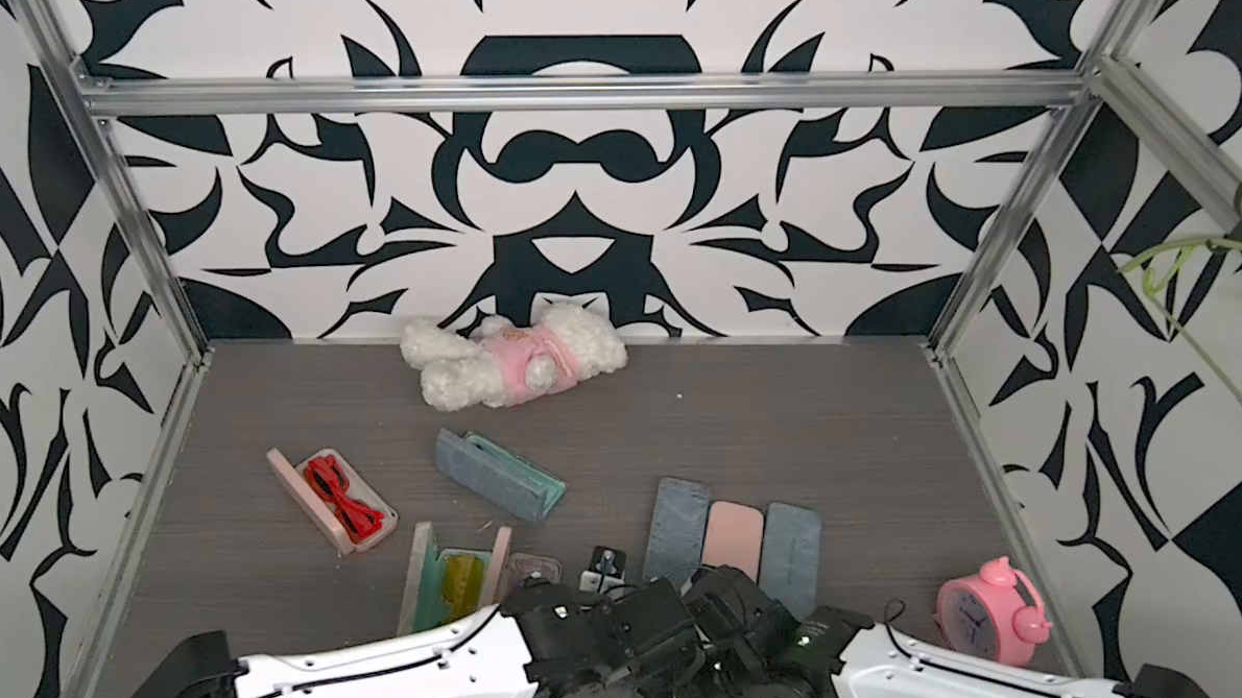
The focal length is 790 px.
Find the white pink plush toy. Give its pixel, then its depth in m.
(502, 360), 1.079 m
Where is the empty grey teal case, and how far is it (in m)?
(482, 464), 0.991 m
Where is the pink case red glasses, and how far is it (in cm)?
(354, 516), 100.7 cm
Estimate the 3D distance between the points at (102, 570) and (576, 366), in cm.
68.1
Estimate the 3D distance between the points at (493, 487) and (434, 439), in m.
0.099
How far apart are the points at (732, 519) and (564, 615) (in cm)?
50.9
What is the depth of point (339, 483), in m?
1.037
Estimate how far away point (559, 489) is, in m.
1.044
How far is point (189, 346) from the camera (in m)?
1.233
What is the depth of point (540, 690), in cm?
51.0
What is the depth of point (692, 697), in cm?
75.5
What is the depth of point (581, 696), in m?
0.522
